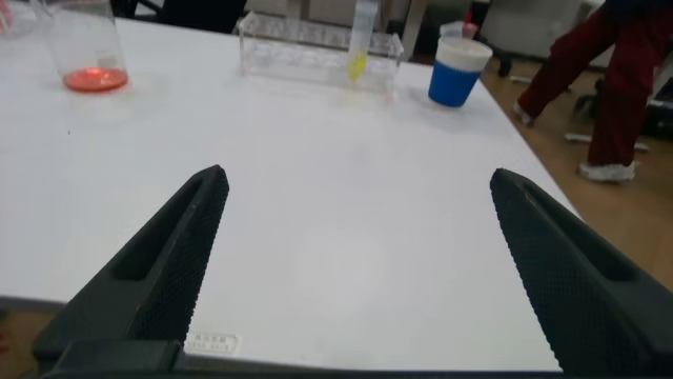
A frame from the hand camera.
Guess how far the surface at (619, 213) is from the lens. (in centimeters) About 164.4cm.
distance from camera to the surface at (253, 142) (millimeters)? The surface at (253, 142) sits about 395mm away.
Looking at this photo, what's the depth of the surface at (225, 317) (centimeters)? It's about 23.5cm away.
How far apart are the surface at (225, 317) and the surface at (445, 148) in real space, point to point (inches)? Just about 13.2in.
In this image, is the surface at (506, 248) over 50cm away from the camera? no
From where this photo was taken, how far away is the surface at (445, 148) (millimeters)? Roughly 444mm from the viewpoint.
